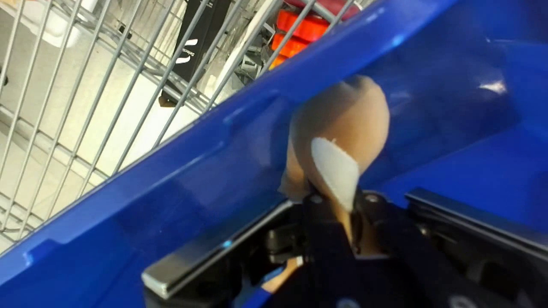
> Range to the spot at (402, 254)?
About 8.9 cm.
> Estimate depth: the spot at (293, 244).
About 12.4 cm.
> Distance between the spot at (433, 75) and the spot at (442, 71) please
About 0.5 cm.
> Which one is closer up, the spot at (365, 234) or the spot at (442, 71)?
The spot at (365, 234).
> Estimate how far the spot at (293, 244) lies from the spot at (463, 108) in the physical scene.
About 13.9 cm.
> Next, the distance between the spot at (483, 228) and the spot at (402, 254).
About 3.9 cm.
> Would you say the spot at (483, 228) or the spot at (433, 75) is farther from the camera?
The spot at (433, 75).
